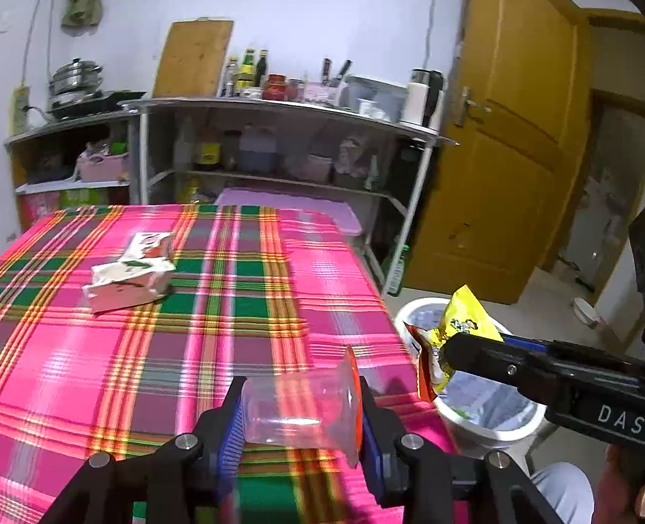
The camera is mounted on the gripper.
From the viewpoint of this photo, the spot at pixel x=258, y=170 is 126.5 cm away.
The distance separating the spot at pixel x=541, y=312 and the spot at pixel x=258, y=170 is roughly 189.4 cm.
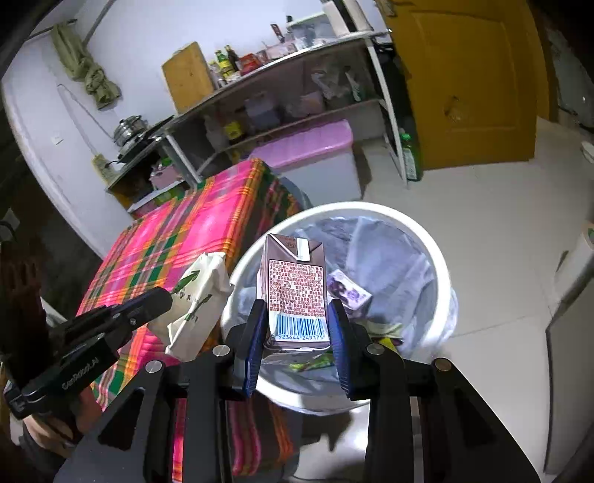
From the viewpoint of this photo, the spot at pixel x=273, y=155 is 101.2 cm away.
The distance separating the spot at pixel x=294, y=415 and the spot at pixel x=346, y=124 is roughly 110.4 cm.
